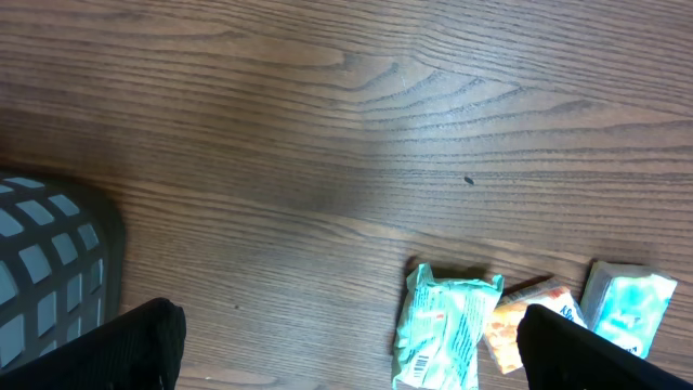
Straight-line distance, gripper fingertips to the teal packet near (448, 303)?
0.196 metres.
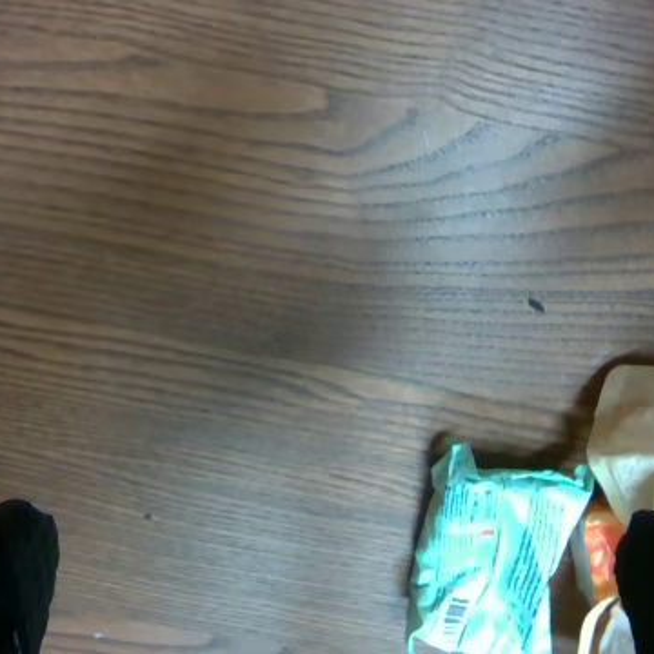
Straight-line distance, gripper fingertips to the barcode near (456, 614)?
0.227 metres.
